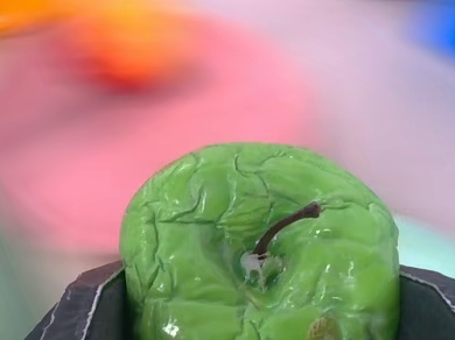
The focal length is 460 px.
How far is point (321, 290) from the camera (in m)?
0.08
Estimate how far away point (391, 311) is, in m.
0.09
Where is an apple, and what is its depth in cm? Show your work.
Position in the image: (260, 255)
Edge pixels: (128, 298), (398, 298)
Size in pixels = 398 - 128 = 270 px
Actual size ≈ 5.0 cm
Distance from the camera = focal length * actual size / size in pixels = 460 * 5.0 / 270 = 8.5 cm
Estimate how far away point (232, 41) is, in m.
0.35
